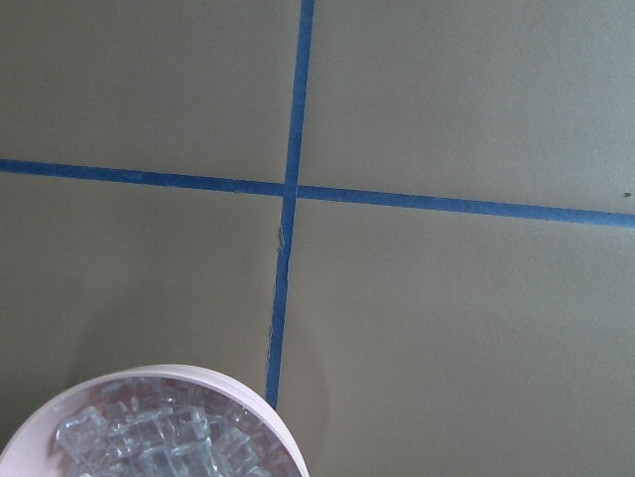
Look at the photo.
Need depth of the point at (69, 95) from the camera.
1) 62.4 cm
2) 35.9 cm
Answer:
2)
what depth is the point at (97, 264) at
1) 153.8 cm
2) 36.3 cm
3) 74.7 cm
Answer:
2)
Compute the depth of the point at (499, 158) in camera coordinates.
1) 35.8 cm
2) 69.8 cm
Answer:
1)
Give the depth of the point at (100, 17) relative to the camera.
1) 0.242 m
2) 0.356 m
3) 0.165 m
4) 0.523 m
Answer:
2)
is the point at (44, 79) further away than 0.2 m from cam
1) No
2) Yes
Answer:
2)
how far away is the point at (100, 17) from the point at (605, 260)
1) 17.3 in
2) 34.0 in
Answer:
1)
